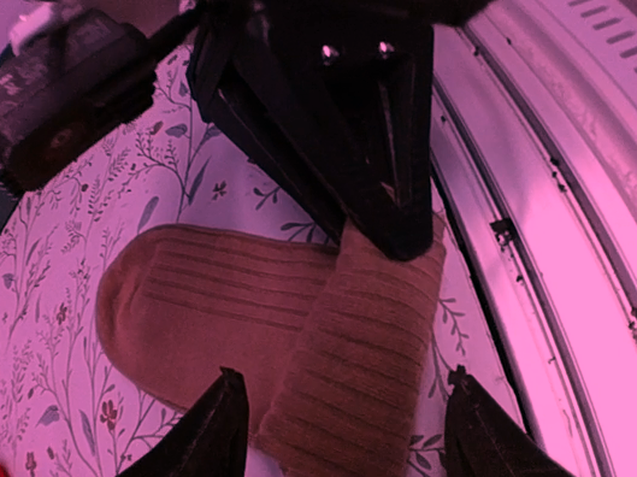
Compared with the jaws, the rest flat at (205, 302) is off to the left.
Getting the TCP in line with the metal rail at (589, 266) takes 82 mm to the right and 12 mm up.
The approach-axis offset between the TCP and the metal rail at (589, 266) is 34 mm.
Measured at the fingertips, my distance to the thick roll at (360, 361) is 12 mm.
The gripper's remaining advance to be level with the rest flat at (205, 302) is 64 mm.
